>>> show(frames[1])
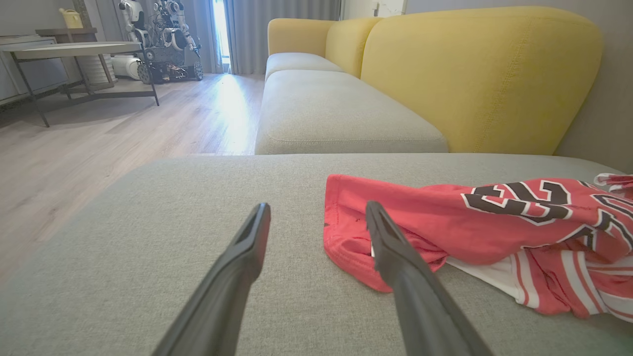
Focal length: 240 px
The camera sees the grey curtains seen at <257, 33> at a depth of 3.21 m.
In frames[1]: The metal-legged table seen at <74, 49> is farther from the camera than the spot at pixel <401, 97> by 0.36 m.
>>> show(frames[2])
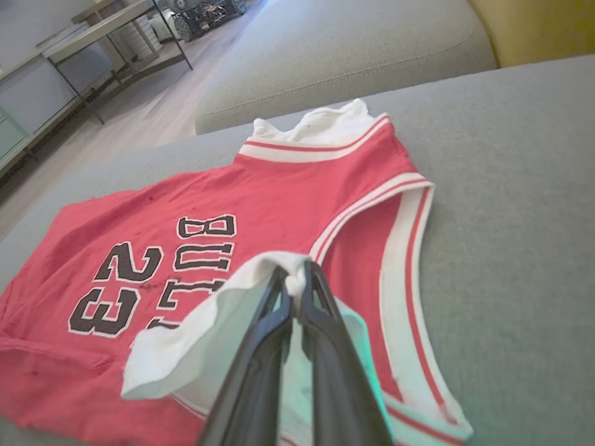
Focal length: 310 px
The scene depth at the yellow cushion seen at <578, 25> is 0.37 m.
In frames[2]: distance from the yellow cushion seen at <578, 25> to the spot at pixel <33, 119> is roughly 2.61 m
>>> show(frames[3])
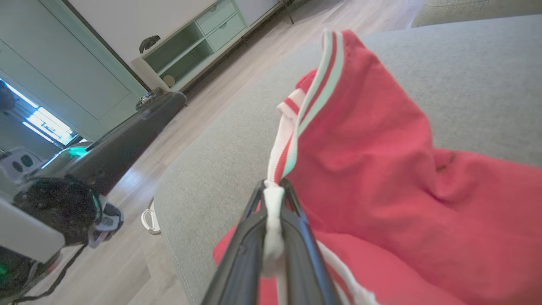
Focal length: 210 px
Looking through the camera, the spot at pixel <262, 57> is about 1.75 m away.
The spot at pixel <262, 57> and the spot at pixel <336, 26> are 0.62 m apart.
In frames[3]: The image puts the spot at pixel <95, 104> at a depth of 2.15 m.
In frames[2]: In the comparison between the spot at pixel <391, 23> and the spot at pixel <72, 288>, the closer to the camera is the spot at pixel <72, 288>.
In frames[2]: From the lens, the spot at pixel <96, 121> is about 2.17 m away.
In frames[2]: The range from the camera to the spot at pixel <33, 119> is 1.94 m.
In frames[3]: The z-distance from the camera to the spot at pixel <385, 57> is 0.26 m.
